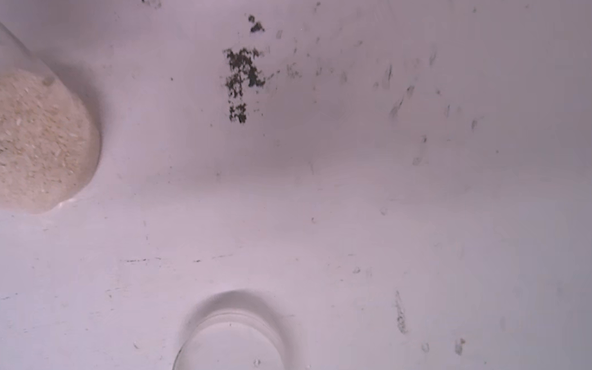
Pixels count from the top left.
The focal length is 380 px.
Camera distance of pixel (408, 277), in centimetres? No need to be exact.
23
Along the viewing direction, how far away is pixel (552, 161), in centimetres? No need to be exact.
25
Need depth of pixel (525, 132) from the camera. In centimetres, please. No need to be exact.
25
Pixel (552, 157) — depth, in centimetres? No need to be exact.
25
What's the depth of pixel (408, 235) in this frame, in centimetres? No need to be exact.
23
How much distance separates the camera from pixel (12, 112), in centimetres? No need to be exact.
14
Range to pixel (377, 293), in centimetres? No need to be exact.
23
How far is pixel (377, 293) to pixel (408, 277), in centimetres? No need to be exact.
2
